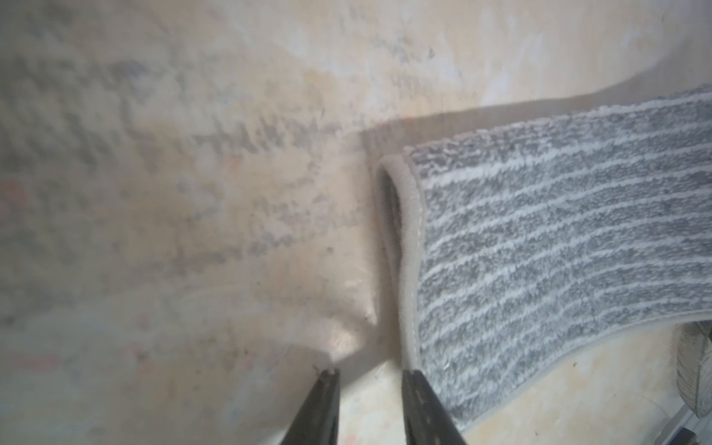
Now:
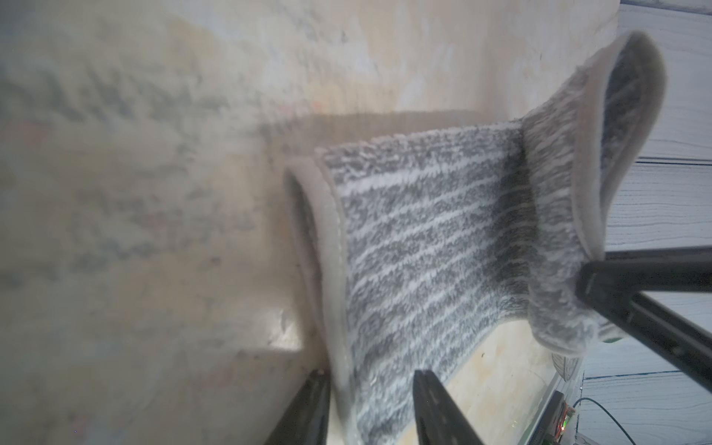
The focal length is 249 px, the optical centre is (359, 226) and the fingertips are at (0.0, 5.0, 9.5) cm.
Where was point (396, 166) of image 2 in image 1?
[478, 160]
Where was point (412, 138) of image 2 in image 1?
[495, 132]
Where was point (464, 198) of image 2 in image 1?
[549, 192]
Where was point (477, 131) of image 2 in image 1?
[571, 120]
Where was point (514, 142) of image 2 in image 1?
[623, 128]
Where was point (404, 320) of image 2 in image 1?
[477, 311]
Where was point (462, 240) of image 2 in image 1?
[547, 235]
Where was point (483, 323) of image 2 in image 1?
[574, 330]
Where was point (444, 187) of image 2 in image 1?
[527, 180]
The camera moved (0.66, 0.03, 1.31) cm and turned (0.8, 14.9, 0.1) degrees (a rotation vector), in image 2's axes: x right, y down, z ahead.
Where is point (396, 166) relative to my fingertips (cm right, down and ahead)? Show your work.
In image 1: (478, 160)
Lens distortion: small
Without the rotation = (478, 160) rotated by (-0.8, -14.9, -0.1) degrees = (405, 169)
Parallax in x = 405 - 396 = 9 px, too small to triangulate
Estimated depth ≈ 7.9 cm
Right of the camera = (x - centre x) · depth / focal length = (396 - 359) · 7.9 / 249 = 1.2 cm
Down from the camera = (y - centre y) · depth / focal length = (166 - 226) · 7.9 / 249 = -1.9 cm
Offset = (right, down, depth) - fingertips = (1.2, -1.9, 7.9) - (0.0, 5.0, 9.5) = (1.2, -6.9, -1.6) cm
Would closing now pinch that exact spot? no
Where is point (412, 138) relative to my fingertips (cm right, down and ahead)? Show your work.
In image 1: (495, 132)
Lens distortion: small
Without the rotation = (495, 132) rotated by (-0.8, -14.9, -0.1) degrees = (419, 145)
Parallax in x = 419 - 412 = 7 px, too small to triangulate
Estimated depth ≈ 8.4 cm
Right of the camera ≈ 1.8 cm
Down from the camera ≈ -2.8 cm
Offset = (right, down, depth) - fingertips = (1.8, -2.8, 8.4) - (0.0, 5.0, 9.5) = (1.8, -7.8, -1.1) cm
Would closing now pinch that exact spot? no
